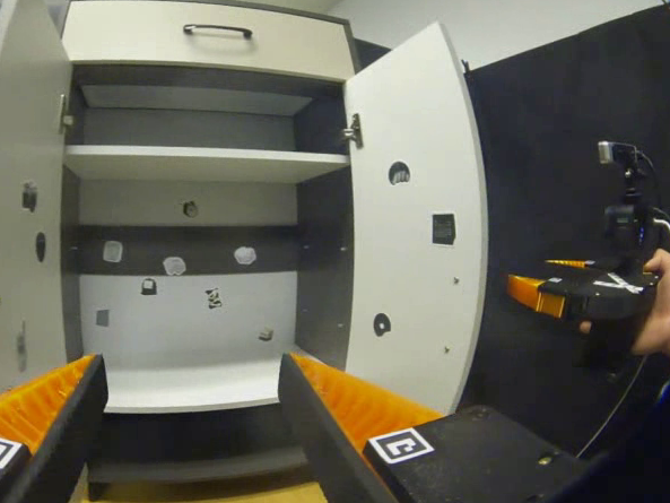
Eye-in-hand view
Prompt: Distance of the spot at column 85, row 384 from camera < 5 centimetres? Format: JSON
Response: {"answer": false}

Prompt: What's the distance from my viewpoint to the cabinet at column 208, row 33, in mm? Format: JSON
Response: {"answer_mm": 449}

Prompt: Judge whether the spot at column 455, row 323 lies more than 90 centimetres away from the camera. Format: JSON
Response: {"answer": false}

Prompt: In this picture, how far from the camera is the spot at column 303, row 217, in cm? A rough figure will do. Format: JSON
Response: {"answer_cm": 81}

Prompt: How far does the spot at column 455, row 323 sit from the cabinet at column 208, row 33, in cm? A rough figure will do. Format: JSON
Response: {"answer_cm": 58}

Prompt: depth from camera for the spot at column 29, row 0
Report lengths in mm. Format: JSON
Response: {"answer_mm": 158}

